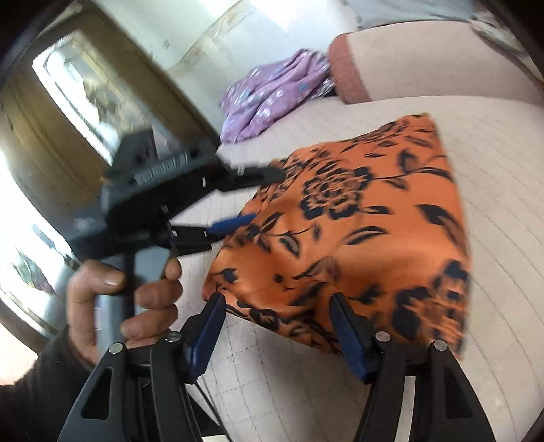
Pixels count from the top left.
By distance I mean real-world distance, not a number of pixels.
The vector from pixel (338, 72) to pixel (406, 92) has a length of 7.8 inches.
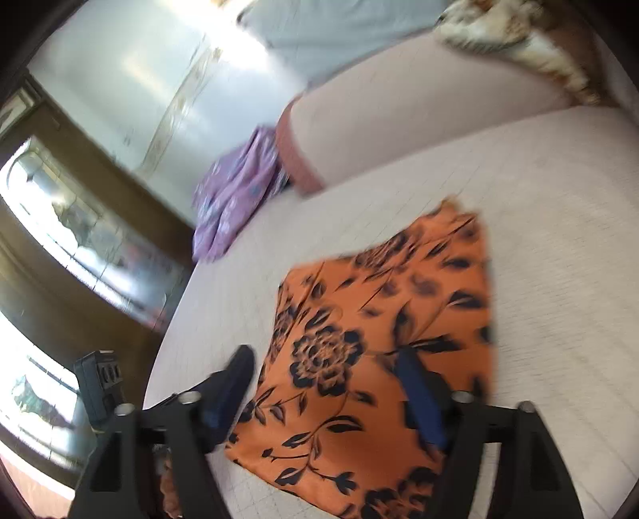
The vector from pixel (158, 254) to pixel (518, 343) has a length of 45.5 inches.
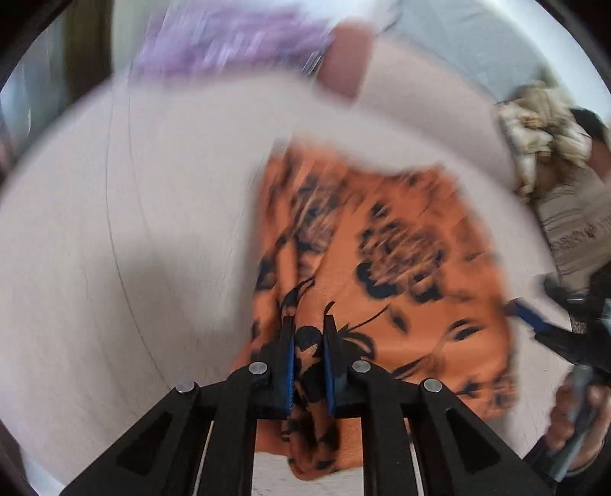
The vector from pixel (182, 148) to pixel (258, 195) has a length of 5.0 inches.
